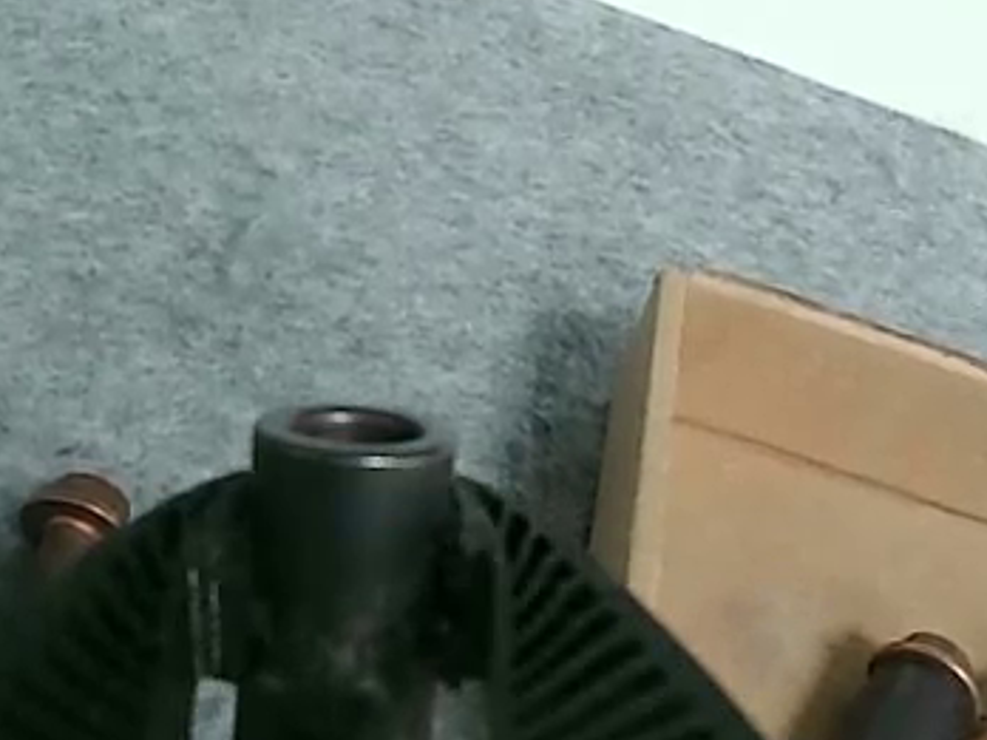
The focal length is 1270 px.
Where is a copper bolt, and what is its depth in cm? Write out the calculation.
Location: (75, 508)
Edge pixels: (28, 545), (111, 485)
Size in pixels = √((111 − 28)² + (545 − 485)²) = 102 px
True size ≈ 1.8 cm
Depth = focal length × true size / size in pixels = 1270 × 1.8 / 102 = 22.4 cm
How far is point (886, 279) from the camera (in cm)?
36.5
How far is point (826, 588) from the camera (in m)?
0.270
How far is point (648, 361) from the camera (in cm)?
25.6
